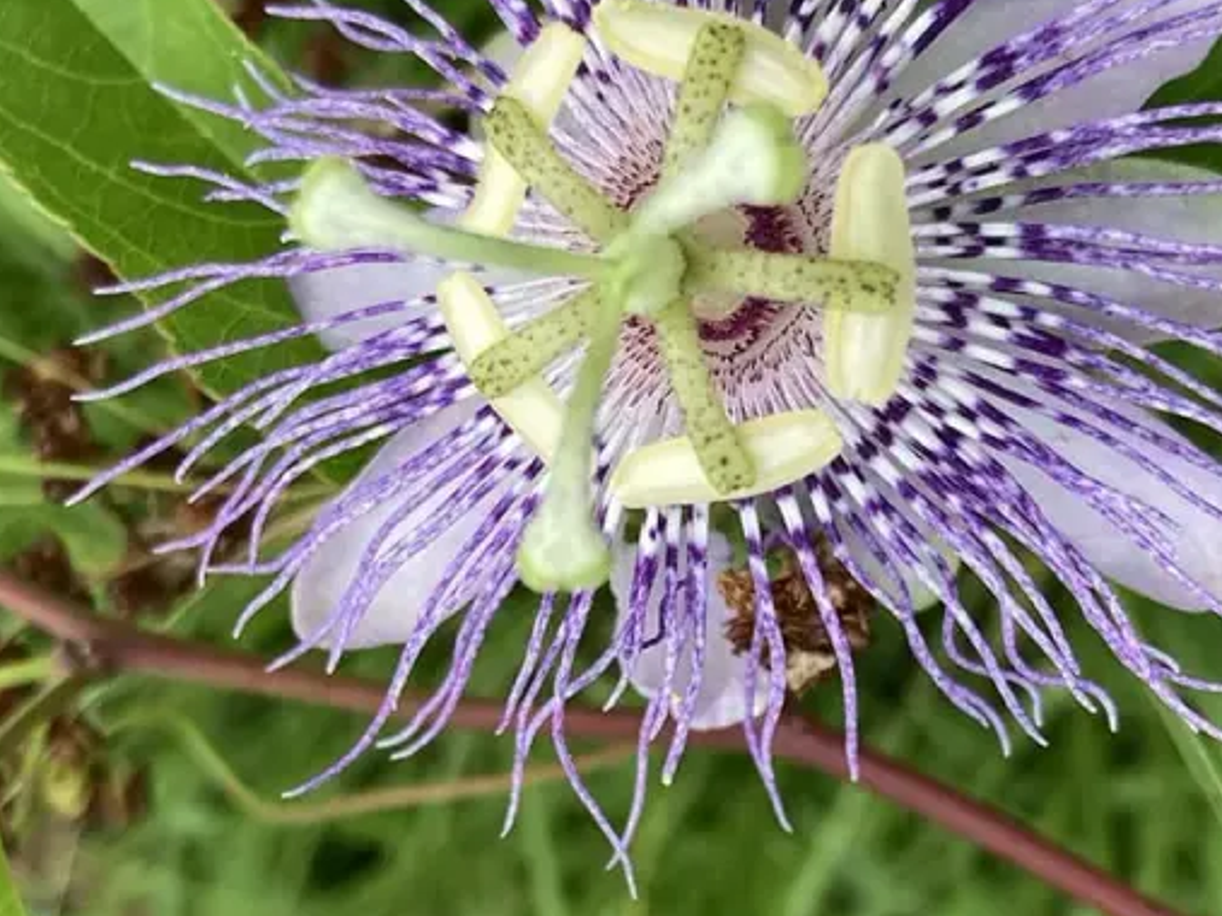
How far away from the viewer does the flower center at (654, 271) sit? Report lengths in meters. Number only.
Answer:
0.143
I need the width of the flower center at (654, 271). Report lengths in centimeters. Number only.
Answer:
2.5
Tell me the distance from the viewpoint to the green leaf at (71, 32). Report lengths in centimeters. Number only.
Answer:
16.7
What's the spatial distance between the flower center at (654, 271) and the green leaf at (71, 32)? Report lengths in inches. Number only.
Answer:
1.7
